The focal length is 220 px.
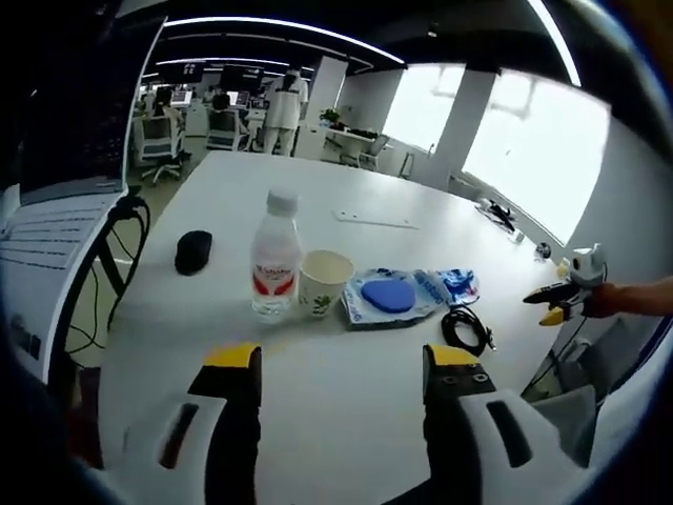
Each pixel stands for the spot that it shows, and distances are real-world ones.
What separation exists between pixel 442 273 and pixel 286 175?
62.0 centimetres

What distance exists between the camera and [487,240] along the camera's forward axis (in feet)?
2.88

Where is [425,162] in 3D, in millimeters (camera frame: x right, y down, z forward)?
(1365, -1451, 3272)

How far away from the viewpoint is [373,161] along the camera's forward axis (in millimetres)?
3104

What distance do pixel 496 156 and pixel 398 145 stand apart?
200.9cm

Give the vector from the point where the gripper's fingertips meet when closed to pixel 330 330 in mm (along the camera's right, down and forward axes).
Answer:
(-14, 62, 173)

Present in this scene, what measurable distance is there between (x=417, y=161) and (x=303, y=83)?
7.370ft

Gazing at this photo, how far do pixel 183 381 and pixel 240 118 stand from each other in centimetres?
299.7

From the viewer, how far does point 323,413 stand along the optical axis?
198 mm

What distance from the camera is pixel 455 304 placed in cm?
41.2

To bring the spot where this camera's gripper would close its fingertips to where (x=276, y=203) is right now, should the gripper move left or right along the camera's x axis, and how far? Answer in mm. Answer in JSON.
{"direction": "left", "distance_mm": 57}

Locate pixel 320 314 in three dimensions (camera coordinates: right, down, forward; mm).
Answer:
(-31, 88, 299)

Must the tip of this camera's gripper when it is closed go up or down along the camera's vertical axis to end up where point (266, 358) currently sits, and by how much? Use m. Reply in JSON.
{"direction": "down", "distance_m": 0.080}

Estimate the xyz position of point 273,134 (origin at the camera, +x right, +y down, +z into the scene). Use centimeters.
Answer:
(-87.1, -147.7, 244.3)

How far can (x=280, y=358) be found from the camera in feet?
0.79

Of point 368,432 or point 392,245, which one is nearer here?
point 368,432

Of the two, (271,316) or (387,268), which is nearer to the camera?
(271,316)

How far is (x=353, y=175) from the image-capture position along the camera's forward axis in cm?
101.6

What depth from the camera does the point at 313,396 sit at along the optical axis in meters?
0.21

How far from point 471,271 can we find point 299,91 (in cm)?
278.9

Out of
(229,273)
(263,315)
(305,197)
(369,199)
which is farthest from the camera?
(369,199)

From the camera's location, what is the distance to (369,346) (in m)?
0.29

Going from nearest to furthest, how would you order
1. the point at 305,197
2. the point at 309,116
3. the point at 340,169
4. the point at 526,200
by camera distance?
1. the point at 305,197
2. the point at 340,169
3. the point at 526,200
4. the point at 309,116

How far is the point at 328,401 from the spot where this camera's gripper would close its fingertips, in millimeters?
152

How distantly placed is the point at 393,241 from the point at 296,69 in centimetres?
274.7

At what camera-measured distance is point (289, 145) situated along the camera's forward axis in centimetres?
267.2

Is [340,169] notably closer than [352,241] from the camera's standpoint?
No
